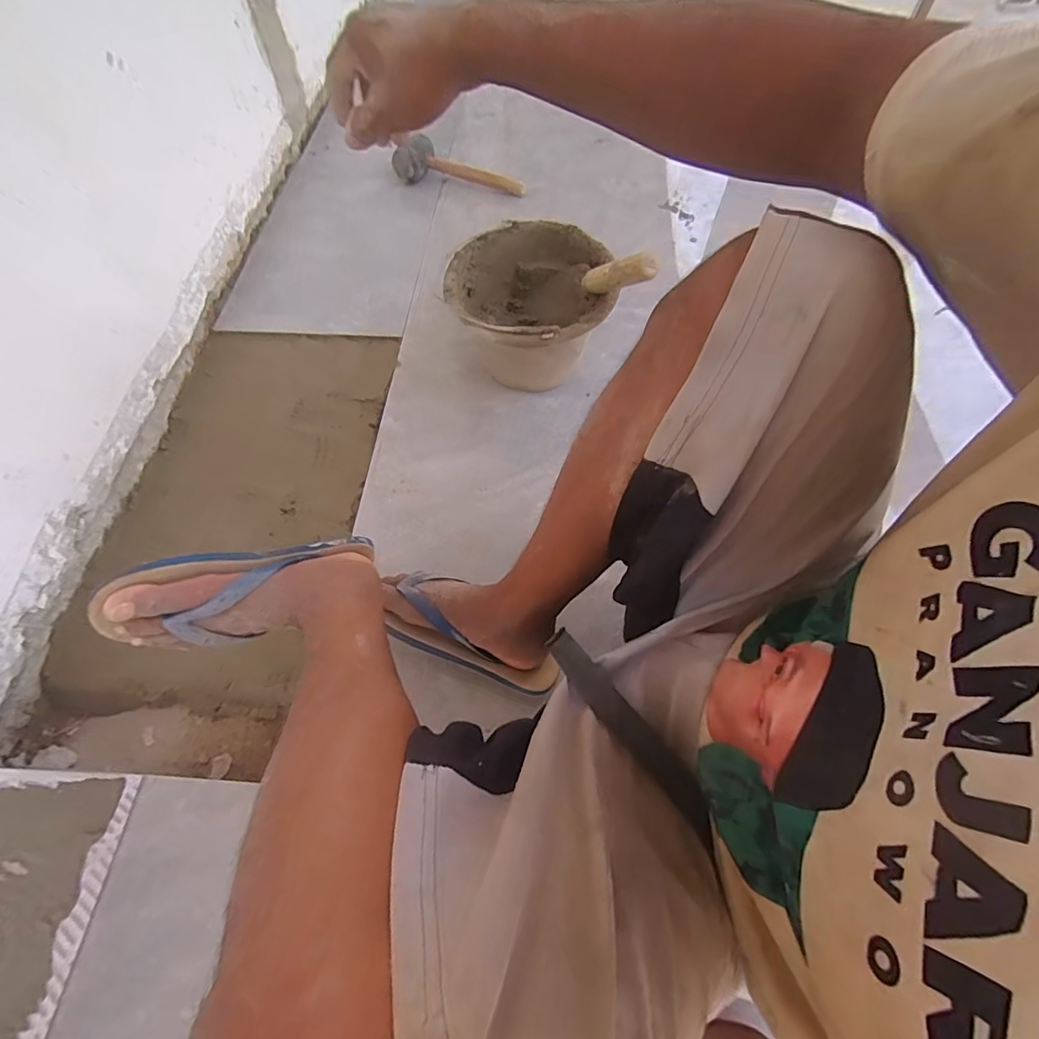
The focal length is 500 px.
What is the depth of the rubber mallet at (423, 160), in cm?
109.8
